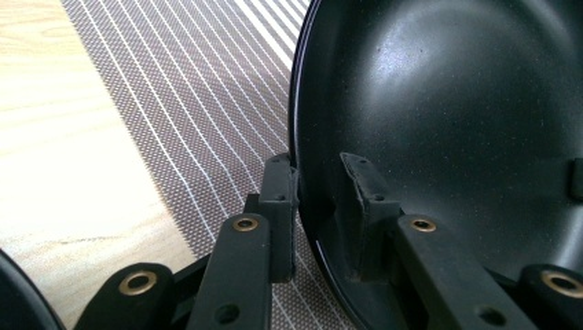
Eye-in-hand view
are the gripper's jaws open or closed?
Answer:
the jaws are open, with a gap between them.
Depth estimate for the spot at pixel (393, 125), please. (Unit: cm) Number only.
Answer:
14.3
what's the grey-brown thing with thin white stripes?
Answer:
a woven placemat
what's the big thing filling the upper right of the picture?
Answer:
it's a shiny black pan.
